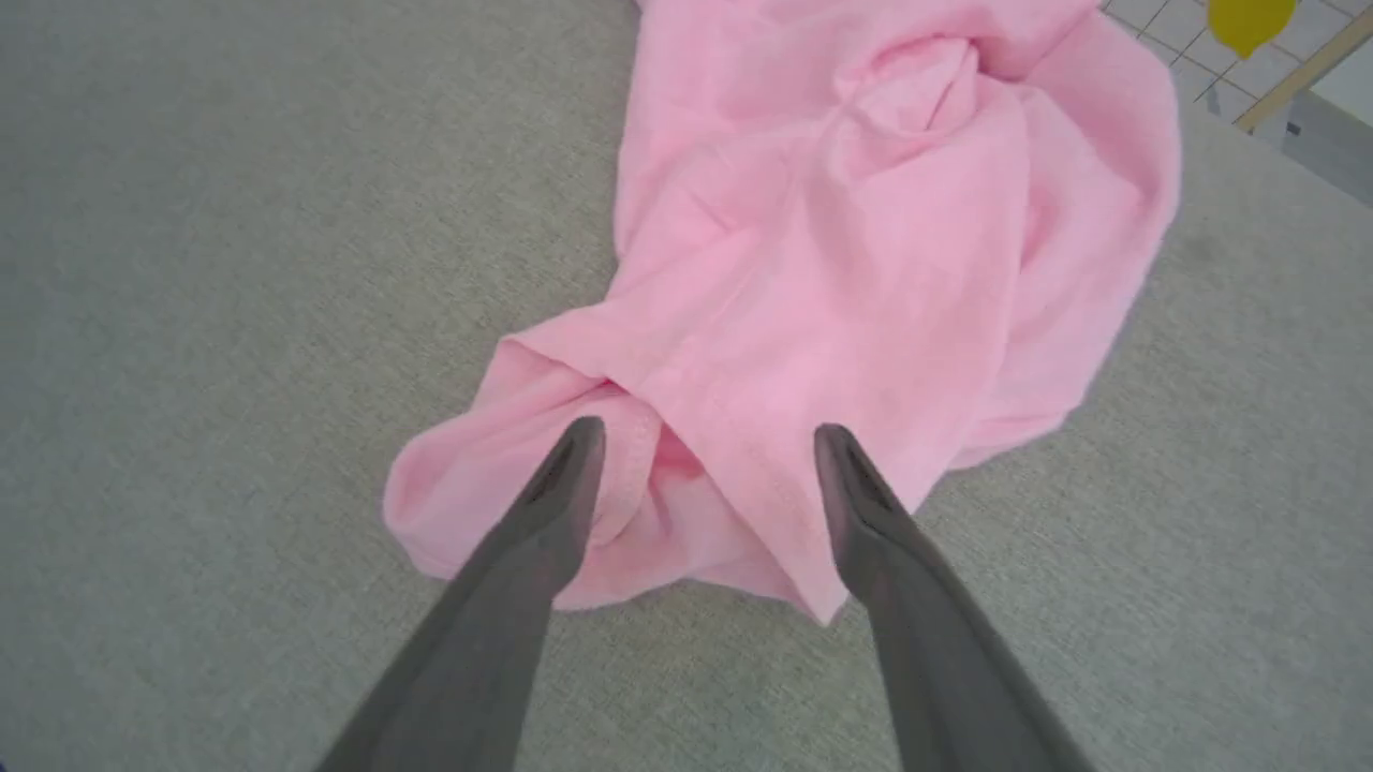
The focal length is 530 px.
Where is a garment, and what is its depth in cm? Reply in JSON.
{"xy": [898, 199], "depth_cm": 12.9}
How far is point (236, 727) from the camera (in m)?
0.14
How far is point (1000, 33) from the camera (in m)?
0.15
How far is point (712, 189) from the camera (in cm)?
14.8
